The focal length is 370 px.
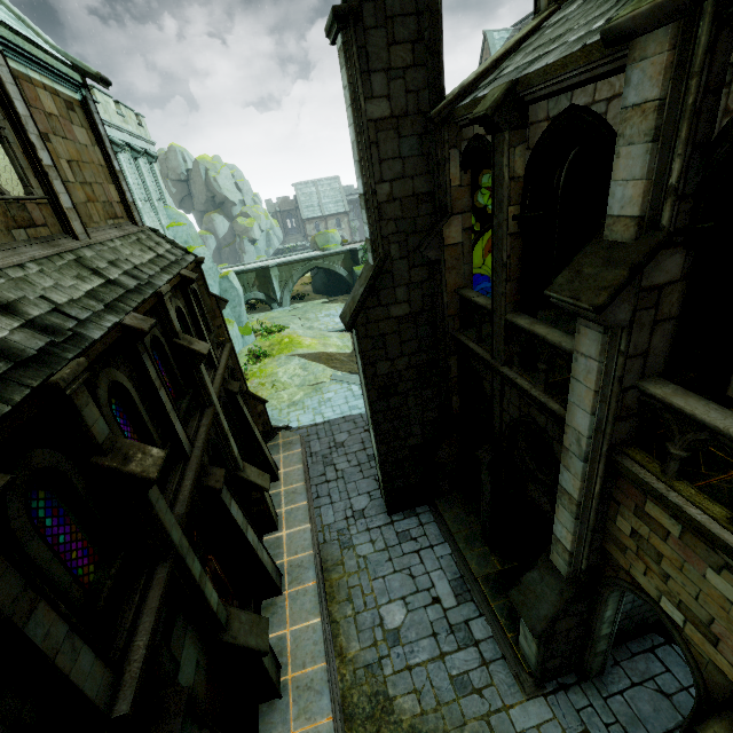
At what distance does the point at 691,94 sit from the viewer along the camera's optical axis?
3.63 metres

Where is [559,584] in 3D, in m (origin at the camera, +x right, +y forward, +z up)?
(3.84, 7.29, -4.34)

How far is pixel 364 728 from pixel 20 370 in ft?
32.9

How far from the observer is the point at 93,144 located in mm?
10727

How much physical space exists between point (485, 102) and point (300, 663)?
1323cm

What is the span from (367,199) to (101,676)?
963cm

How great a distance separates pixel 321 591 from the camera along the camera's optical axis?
1130cm

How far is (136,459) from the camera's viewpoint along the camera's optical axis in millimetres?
5730

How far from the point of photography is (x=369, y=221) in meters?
9.24

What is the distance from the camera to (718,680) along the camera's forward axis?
504 cm

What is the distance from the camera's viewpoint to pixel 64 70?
955 centimetres

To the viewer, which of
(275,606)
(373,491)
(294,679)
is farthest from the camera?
(373,491)

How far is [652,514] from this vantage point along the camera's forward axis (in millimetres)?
5395

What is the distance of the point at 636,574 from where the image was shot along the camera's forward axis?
19.7 ft

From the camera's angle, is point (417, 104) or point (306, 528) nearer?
point (417, 104)

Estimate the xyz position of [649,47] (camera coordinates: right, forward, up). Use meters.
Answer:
(2.89, 3.73, 3.25)

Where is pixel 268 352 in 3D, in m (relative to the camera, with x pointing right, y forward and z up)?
(-7.20, 26.94, 1.05)

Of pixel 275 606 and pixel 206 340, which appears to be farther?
pixel 206 340

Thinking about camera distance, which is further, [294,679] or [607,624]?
[294,679]

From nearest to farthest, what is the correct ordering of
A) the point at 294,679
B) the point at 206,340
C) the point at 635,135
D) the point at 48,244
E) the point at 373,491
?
the point at 635,135 < the point at 48,244 < the point at 294,679 < the point at 206,340 < the point at 373,491

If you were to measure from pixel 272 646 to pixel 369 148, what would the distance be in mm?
12938

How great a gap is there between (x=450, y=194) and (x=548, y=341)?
461 centimetres

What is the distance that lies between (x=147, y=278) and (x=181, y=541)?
21.2 feet
